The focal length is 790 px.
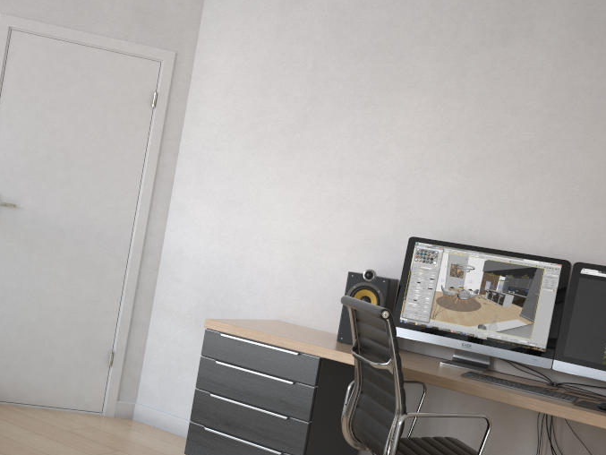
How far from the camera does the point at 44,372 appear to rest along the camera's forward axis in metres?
4.44

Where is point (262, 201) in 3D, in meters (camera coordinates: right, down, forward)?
(-0.22, -0.14, 4.28)

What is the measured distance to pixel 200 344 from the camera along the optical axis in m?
4.39

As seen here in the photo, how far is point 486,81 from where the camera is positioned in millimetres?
3726

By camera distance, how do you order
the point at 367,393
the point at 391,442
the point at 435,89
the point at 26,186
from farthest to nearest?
the point at 26,186
the point at 435,89
the point at 367,393
the point at 391,442

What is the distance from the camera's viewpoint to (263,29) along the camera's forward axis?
4397mm

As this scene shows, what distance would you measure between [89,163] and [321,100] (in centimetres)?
137

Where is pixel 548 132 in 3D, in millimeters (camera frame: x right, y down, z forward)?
(1086, -421, 3558)

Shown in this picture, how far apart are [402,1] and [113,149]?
179cm

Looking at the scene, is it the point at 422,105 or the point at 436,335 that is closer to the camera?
the point at 436,335

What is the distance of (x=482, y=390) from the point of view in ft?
9.76

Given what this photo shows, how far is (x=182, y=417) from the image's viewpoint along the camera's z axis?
4.39m

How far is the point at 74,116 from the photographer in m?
4.46

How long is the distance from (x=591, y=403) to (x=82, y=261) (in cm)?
281

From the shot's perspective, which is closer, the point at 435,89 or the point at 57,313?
the point at 435,89

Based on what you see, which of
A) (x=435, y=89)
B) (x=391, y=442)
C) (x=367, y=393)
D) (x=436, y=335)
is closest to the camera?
(x=391, y=442)

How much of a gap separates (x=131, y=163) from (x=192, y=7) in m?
0.97

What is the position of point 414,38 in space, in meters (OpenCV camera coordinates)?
(0.55, -0.92, 3.93)

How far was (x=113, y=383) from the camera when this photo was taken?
4525 mm

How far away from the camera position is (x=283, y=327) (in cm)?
386

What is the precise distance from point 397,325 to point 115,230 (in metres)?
1.81

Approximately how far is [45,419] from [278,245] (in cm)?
157

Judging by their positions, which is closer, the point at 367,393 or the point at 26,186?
the point at 367,393
